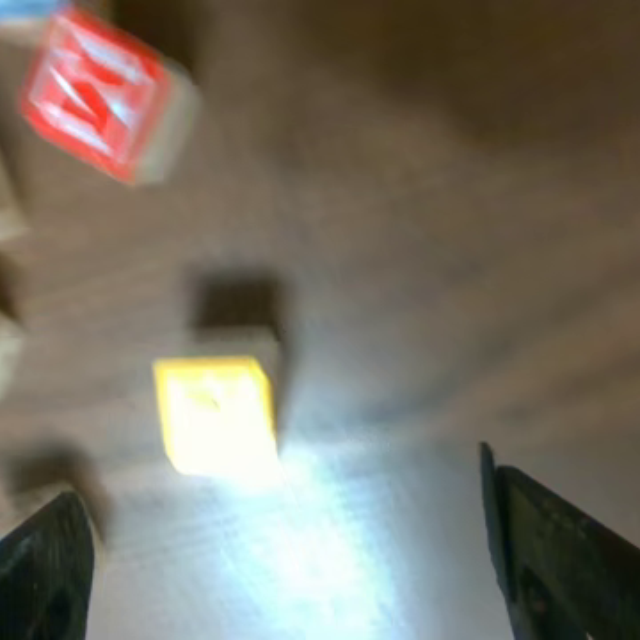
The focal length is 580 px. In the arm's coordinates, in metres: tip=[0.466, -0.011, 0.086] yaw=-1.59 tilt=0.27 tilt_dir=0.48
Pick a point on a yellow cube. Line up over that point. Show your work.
Yellow cube: at (212, 390)
Going straight down, the gripper lands at: (310, 371)
Error right in the picture ≈ -0.025 m
Error up in the picture ≈ 0.002 m
Picture right, in the arm's axes = (cos(yaw), sin(yaw)) = (cos(-1.59), sin(-1.59)) = (-0.019, -1.000)
Picture up, in the arm's axes = (-sin(yaw), cos(yaw)) = (1.000, -0.019)
Move = error right * picture right + error up * picture up = -0.025 * (-0.019, -1.000) + 0.002 * (1.000, -0.019) = (0.002, 0.025) m
Target = tip + move = (0.466, -0.011) + (0.002, 0.025) = (0.468, 0.014) m
Distance to move = sqrt(0.002^2 + 0.025^2) = 0.025 m
Lined up before moving (within 0.02 m)? 0.025 >= 0.02, so no
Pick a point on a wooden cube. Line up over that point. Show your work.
Wooden cube: at (109, 104)
Going straight down, the gripper lands at: (310, 371)
Error right in the picture ≈ -0.049 m
Error up in the picture ≈ 0.076 m
Picture right, in the arm's axes = (cos(yaw), sin(yaw)) = (cos(-1.59), sin(-1.59)) = (-0.019, -1.000)
Picture up, in the arm's axes = (-sin(yaw), cos(yaw)) = (1.000, -0.019)
Move = error right * picture right + error up * picture up = -0.049 * (-0.019, -1.000) + 0.076 * (1.000, -0.019) = (0.077, 0.048) m
Target = tip + move = (0.466, -0.011) + (0.077, 0.048) = (0.543, 0.037) m
Distance to move = sqrt(0.077^2 + 0.048^2) = 0.091 m
Lined up before moving (within 0.02 m)? 0.091 >= 0.02, so no
